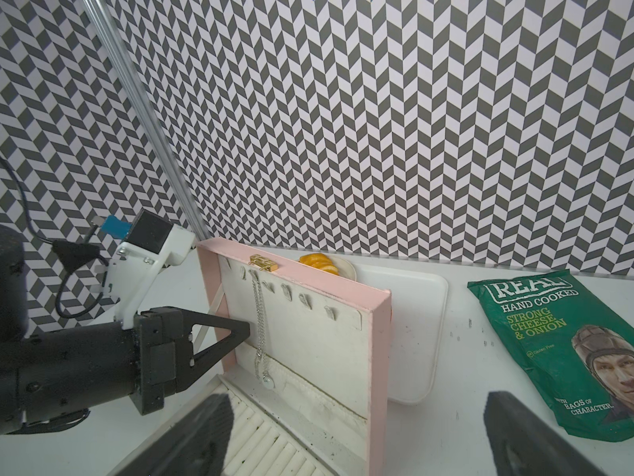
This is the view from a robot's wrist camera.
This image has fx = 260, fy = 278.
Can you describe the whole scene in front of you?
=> A black robot gripper reaches in from the left towards an open pink box with a pale interior, standing on a white table. Behind the box are a white tray and something yellow-orange, and a green packet lies to the right. The backdrop is covered in a black, grey and white geometric pattern.
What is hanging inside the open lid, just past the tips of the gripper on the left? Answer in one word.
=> Necklace
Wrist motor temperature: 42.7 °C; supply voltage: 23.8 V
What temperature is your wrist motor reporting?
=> 42.7 °C
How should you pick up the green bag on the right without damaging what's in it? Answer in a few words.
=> Gently, by its sealed edge.
Estimate how far the hooks at (x=286, y=292) sits to the left or right of the gripper tips. A rough figure will do. Don't use digits.
=> left five centimetres
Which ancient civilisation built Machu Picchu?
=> Machu Picchu was built by the Inca.
